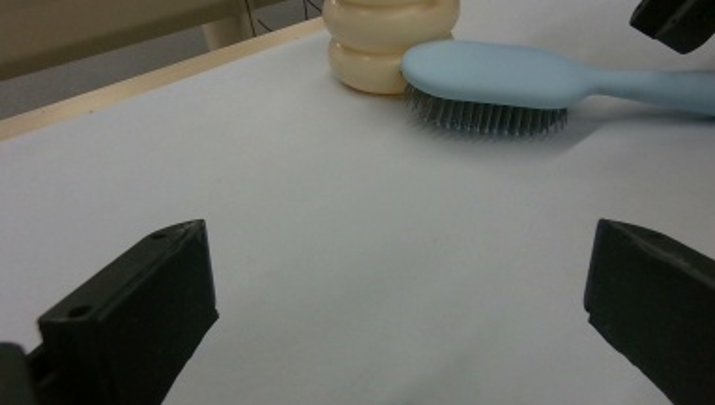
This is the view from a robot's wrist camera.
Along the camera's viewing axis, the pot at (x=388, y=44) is 27.9 cm out.
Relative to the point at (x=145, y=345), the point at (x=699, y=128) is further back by 19.3 cm.
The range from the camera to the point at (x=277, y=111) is 31.1 cm.
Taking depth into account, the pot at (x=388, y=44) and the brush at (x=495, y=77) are 7.9 cm apart.
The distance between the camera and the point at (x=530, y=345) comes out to 15.9 cm.
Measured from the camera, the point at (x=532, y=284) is 18.0 cm away.
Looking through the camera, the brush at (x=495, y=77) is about 24.2 cm away.
